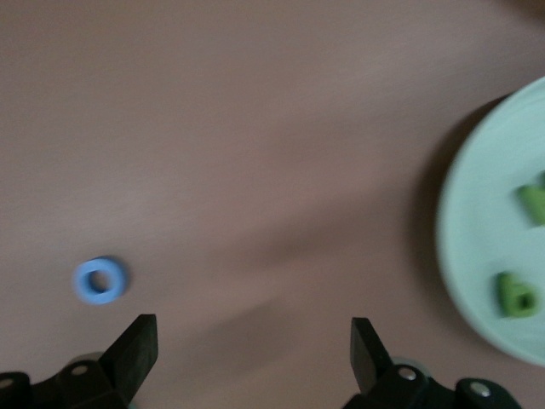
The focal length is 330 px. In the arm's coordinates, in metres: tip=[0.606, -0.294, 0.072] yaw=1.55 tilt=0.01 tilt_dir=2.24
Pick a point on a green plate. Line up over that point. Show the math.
Green plate: at (489, 234)
Where the gripper would land: (260, 285)
Gap right in the image: about 0.162 m
Gap up in the image: about 0.034 m
Image right, in the arm's axes = (cos(yaw), sin(yaw)) = (cos(1.55), sin(1.55)) = (0.021, 1.000)
Image up, in the arm's axes = (-sin(yaw), cos(yaw)) = (-1.000, 0.021)
Move = gap right * image right + gap up * image up = 0.162 * (0.021, 1.000) + 0.034 * (-1.000, 0.021) = (-0.031, 0.163) m
New position = tip + move = (0.606, -0.294) + (-0.031, 0.163) = (0.575, -0.131) m
Distance to move = sqrt((-0.031)^2 + 0.163^2) = 0.166 m
Lined up to begin with (within 0.02 m)? 0.166 >= 0.02, so no
